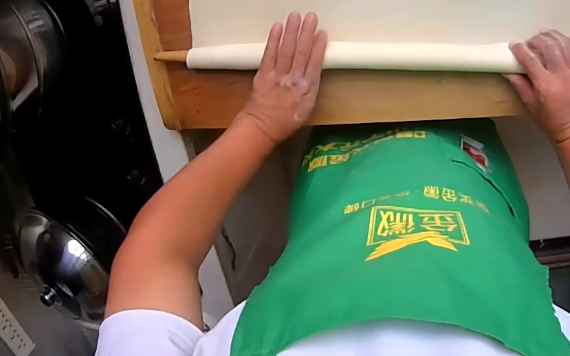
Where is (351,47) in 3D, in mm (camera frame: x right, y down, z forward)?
(85, -167, 525)

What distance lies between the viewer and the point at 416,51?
51.4 centimetres

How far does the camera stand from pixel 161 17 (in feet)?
1.95

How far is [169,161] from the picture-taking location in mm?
790

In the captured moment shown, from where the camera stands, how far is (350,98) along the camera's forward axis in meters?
0.57

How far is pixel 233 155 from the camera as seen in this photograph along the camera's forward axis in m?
0.52

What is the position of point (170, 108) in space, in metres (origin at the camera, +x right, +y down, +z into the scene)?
(-0.191, -0.110, 0.680)

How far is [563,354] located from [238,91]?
20.87 inches

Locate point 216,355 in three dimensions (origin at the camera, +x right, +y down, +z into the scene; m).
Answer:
(-0.050, 0.129, 0.284)

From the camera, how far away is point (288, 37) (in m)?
0.51

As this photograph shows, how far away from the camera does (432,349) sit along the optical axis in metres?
0.23

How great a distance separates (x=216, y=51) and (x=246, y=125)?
0.12 meters

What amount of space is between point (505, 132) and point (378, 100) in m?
1.24

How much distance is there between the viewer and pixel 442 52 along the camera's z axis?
0.51 m

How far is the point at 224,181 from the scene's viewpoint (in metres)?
0.49
